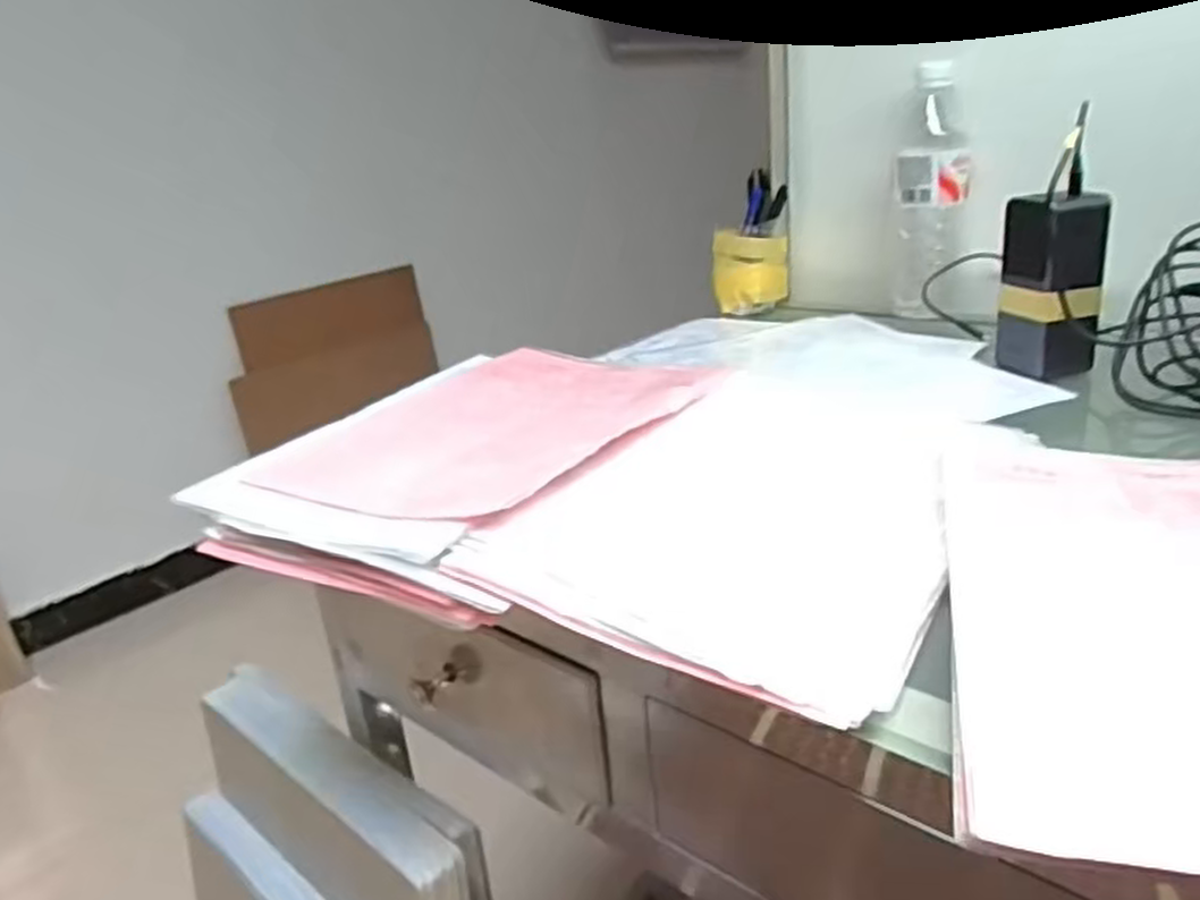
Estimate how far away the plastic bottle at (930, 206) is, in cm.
83.6
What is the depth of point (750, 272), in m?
0.905
